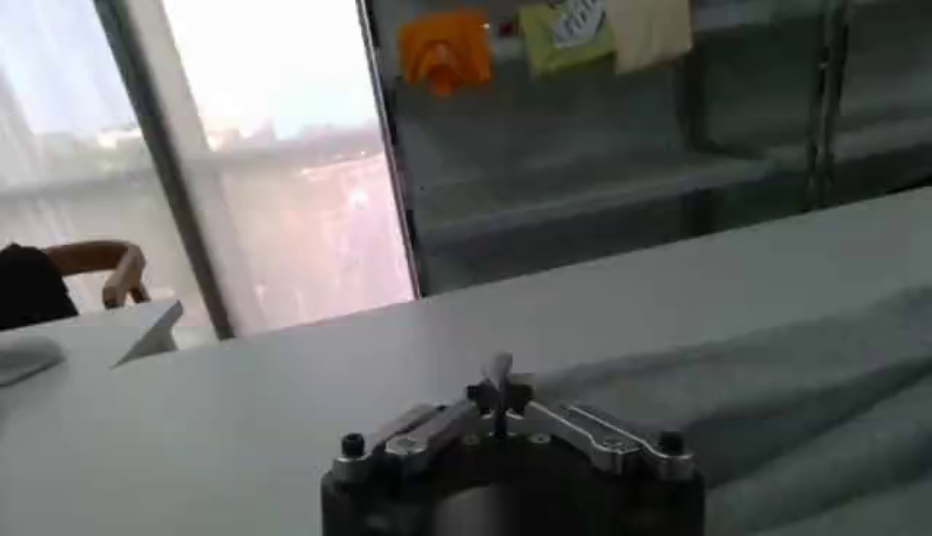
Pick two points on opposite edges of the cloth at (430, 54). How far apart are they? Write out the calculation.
True size ≈ 18.3 cm
Endpoints: (400, 59), (488, 47)
Size in the image = √((488 − 400)² + (59 − 47)²) = 89 px
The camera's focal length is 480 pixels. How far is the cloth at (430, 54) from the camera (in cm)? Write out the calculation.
Distance from the camera = focal length × true size / size in the image = 480 × 18.3 / 89 = 98.7 cm
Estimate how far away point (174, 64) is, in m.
1.42
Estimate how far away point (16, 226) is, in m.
1.52
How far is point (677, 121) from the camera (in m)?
1.51
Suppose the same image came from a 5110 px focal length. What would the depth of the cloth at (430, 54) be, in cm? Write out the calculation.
Distance from the camera = focal length × true size / size in the image = 5110 × 18.3 / 89 = 1050.7 cm
